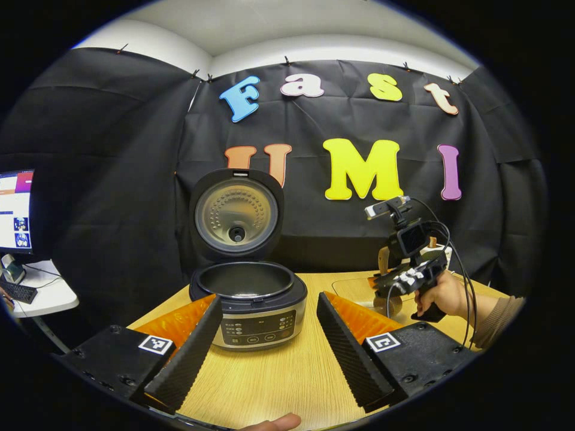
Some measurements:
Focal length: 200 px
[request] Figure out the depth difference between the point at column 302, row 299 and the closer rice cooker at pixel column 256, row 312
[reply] around 4.5 cm
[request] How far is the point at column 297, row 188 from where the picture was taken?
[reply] around 77.7 cm
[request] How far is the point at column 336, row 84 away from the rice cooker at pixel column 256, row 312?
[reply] around 108.6 cm
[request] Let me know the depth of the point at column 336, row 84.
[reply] around 72.9 cm
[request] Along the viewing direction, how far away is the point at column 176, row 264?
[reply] around 81.7 cm
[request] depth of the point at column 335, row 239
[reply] around 73.6 cm
